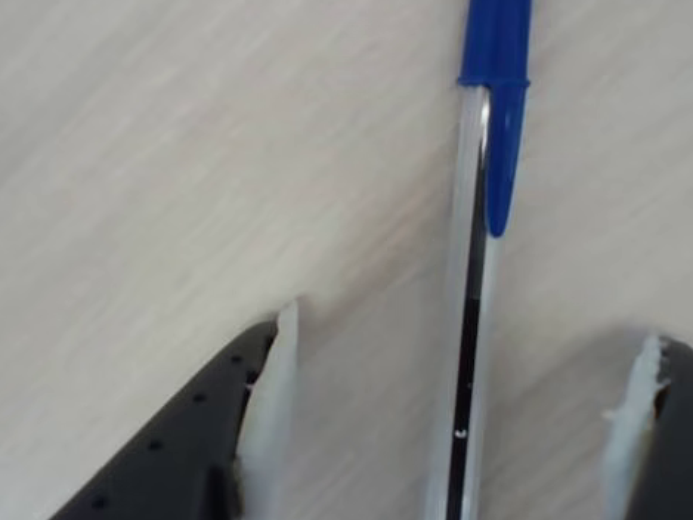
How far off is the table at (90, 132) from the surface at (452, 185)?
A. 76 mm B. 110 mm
A.
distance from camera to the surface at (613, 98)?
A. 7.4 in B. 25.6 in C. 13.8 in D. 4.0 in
D.
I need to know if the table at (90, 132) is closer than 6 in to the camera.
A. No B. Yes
B.
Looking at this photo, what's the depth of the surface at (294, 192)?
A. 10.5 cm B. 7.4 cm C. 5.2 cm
A.
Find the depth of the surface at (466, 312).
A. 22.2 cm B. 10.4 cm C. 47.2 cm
B.
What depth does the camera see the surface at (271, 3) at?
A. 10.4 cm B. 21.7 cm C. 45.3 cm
A.
